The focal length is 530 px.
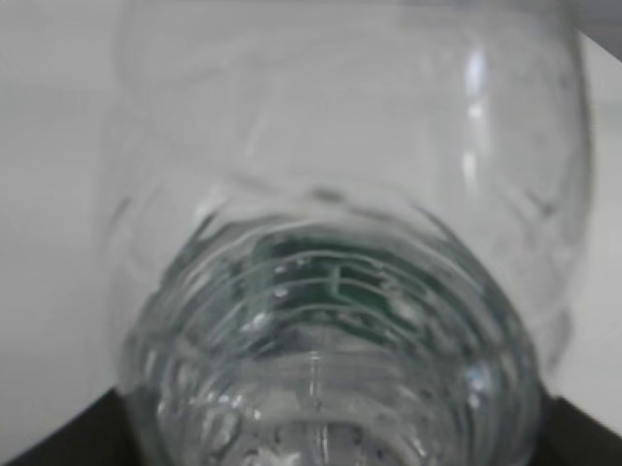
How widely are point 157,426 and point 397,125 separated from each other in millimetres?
273

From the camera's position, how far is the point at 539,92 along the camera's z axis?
366 millimetres

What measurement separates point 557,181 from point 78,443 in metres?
0.28

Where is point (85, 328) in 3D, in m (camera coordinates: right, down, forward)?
(-0.086, 0.037, 0.207)

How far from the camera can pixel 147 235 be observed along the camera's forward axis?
0.25 meters

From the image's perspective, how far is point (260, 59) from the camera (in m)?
0.39

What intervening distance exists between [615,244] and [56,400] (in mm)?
235

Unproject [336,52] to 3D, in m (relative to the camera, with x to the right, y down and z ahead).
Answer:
(0.020, -0.140, 0.403)

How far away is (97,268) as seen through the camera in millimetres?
233

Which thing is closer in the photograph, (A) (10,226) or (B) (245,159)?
(A) (10,226)

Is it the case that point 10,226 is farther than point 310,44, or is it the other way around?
point 310,44

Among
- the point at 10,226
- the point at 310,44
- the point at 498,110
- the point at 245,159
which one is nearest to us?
the point at 10,226

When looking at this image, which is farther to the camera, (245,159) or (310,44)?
(310,44)

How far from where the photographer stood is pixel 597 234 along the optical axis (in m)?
0.25

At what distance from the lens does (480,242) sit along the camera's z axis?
254mm

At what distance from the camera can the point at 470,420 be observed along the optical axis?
10.4cm

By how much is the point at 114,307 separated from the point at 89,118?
171 millimetres

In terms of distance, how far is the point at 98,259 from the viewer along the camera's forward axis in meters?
0.24

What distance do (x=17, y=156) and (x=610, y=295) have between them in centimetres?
30.7

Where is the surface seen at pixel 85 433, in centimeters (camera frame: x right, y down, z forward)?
(-3.3, 2.9, 7.9)

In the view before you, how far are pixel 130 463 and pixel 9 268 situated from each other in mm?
188

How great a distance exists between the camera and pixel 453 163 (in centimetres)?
30.4

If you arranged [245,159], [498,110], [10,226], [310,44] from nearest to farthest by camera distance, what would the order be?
[10,226] → [245,159] → [498,110] → [310,44]
